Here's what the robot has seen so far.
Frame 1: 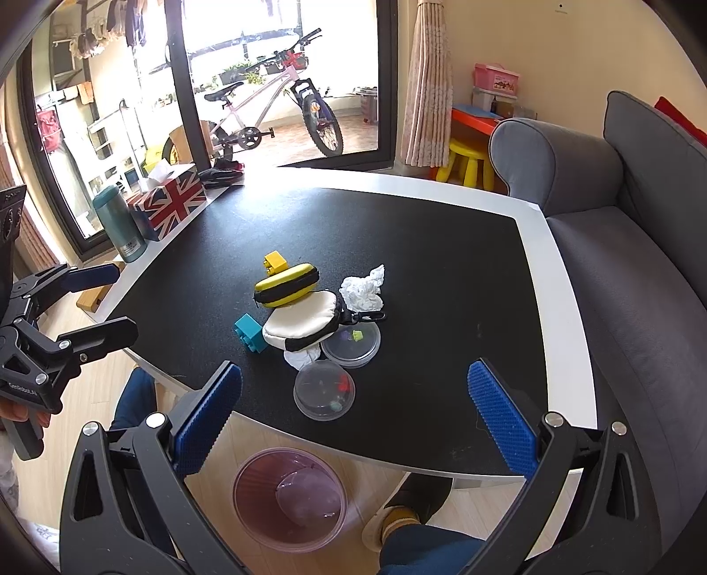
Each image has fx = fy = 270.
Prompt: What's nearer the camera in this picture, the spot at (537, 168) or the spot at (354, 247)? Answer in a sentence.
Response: Comparing the spot at (537, 168) and the spot at (354, 247), the smaller distance from the camera belongs to the spot at (354, 247).

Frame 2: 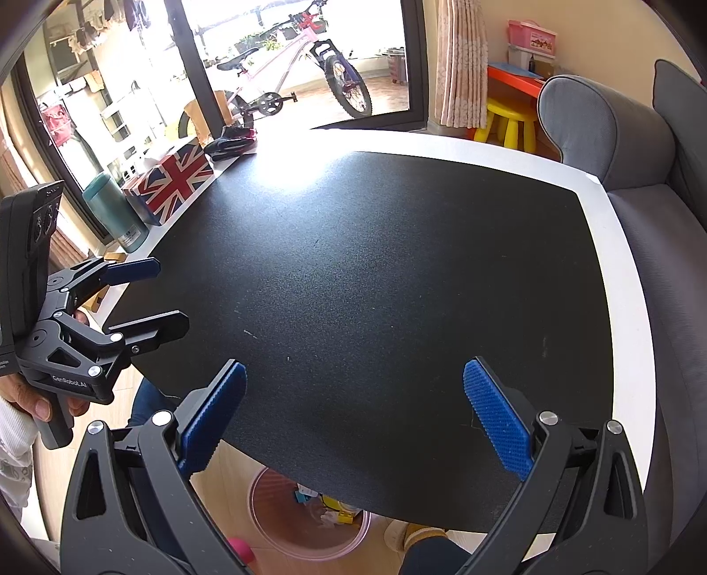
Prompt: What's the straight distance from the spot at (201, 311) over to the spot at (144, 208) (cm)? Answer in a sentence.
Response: Taking depth into account, the spot at (201, 311) and the spot at (144, 208) are 27.9 cm apart.

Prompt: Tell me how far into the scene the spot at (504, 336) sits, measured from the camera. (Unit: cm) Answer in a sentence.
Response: The depth of the spot at (504, 336) is 21.0 cm.

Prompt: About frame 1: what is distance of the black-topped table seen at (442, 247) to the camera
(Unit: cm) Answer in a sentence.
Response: The camera is separated from the black-topped table seen at (442, 247) by 39.8 cm.

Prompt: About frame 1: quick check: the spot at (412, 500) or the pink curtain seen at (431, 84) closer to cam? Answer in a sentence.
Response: Of the spot at (412, 500) and the pink curtain seen at (431, 84), the lower depth value goes to the spot at (412, 500).

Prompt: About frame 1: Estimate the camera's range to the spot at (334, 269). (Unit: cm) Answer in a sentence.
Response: The distance from the camera to the spot at (334, 269) is 37.3 cm.

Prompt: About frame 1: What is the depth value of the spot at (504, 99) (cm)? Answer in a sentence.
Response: The distance between the camera and the spot at (504, 99) comes out to 106.3 cm.

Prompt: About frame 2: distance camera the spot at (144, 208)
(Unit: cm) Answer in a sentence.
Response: The spot at (144, 208) lies at roughly 36.9 cm from the camera.

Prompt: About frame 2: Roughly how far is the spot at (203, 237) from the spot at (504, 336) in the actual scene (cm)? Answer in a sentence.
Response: The Euclidean distance from the spot at (203, 237) to the spot at (504, 336) measures 39.9 cm.

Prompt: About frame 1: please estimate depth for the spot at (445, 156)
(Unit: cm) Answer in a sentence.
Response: The spot at (445, 156) has a depth from the camera of 127.4 cm.

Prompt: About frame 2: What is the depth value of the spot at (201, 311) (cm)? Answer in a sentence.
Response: The range from the camera to the spot at (201, 311) is 27.6 cm.

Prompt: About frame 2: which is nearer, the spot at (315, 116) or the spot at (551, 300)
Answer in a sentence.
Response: Comparing how far the spot at (315, 116) and the spot at (551, 300) are from the camera, the nearer is the spot at (551, 300).

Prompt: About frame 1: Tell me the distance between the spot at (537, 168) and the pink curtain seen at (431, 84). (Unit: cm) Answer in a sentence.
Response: distance from the spot at (537, 168) to the pink curtain seen at (431, 84) is roughly 88.1 cm

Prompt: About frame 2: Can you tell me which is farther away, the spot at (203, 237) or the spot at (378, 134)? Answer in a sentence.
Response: When the spot at (203, 237) and the spot at (378, 134) are compared by camera distance, the farther is the spot at (378, 134).

